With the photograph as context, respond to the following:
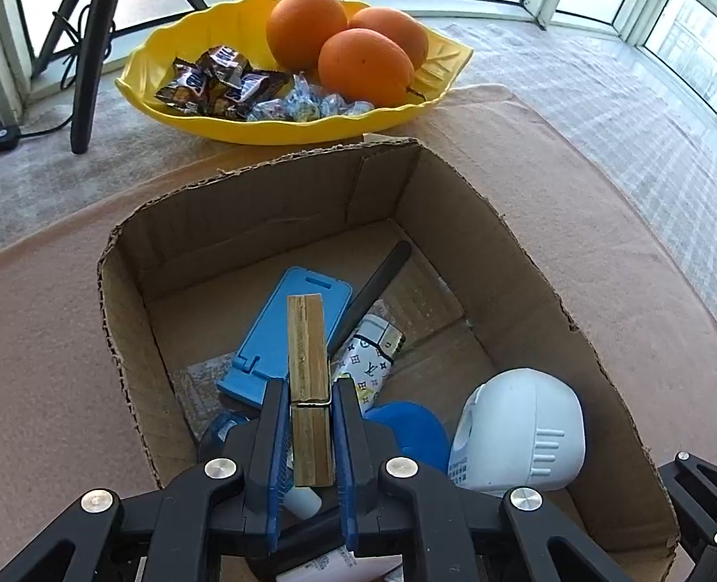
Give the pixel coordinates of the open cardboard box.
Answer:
(128, 322)

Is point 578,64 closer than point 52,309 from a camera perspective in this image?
No

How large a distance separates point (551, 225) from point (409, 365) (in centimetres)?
17.8

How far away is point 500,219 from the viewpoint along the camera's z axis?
18.2 centimetres

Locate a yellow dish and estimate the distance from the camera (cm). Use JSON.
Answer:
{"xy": [252, 131], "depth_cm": 20.7}

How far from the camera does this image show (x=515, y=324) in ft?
0.63

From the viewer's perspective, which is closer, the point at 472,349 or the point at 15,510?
the point at 15,510

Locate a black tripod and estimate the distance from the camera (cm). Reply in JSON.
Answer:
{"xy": [102, 0], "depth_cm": 17.4}

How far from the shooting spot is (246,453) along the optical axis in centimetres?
8.2

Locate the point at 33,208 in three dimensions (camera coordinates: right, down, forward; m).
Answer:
(-0.215, -0.056, 0.201)

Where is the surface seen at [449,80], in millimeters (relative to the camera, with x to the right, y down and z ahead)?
(83, -180, 311)

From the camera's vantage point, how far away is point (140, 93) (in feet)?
0.73

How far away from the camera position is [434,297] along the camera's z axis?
0.22 meters

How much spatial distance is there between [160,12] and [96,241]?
275mm

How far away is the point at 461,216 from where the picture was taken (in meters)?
0.20

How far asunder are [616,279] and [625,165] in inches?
8.67

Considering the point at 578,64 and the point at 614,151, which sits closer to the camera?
the point at 614,151

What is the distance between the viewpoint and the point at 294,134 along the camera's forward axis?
21.6 centimetres

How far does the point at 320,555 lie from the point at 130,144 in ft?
0.93

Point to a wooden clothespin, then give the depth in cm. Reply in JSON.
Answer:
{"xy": [307, 349], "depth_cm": 12.3}

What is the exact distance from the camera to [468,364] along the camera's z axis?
210 mm
